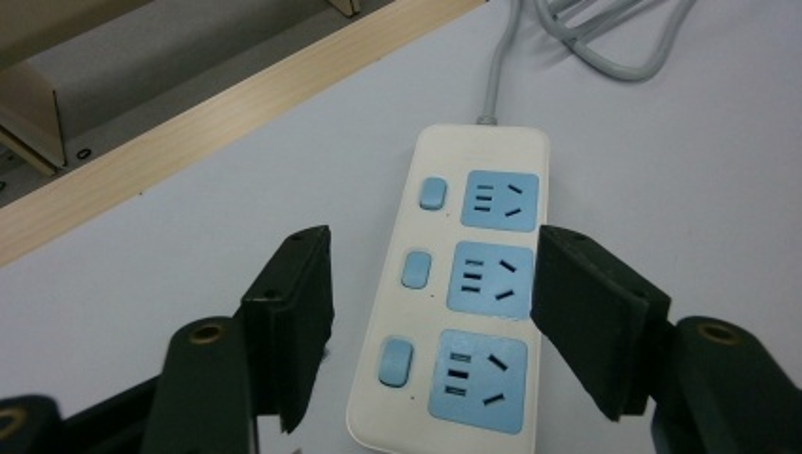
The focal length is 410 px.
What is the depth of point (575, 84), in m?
0.28
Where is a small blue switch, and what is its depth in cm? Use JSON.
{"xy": [396, 354], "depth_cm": 16.4}
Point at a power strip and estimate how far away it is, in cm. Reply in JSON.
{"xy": [443, 392], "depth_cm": 15.6}
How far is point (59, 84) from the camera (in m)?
1.78
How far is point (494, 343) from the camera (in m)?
0.16
